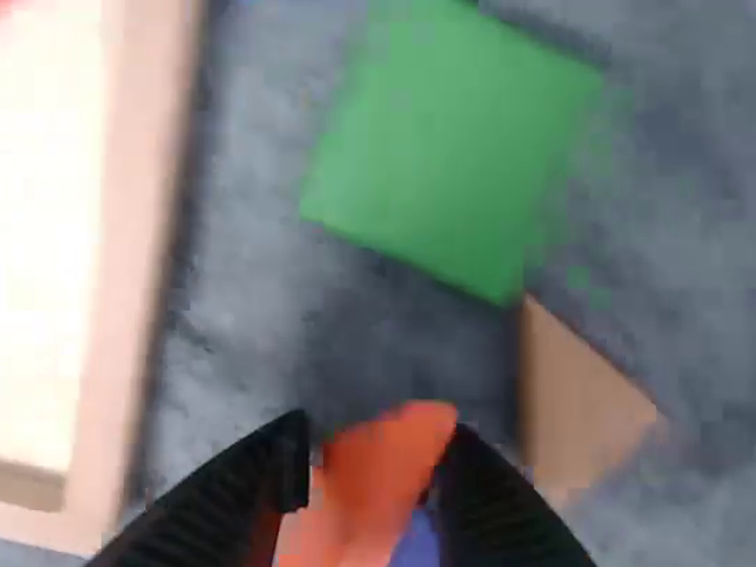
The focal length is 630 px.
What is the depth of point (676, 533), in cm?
12.8
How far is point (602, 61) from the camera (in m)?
0.09
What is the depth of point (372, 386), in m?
0.12
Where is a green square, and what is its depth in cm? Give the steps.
Position in the image: (457, 153)
Edges: (338, 96), (563, 183)
Size in pixels = √((563 - 338)² + (183 - 96)²) = 241 px
True size ≈ 3.4 cm
Depth = focal length · true size / size in pixels = 630 · 3.4 / 241 = 8.9 cm
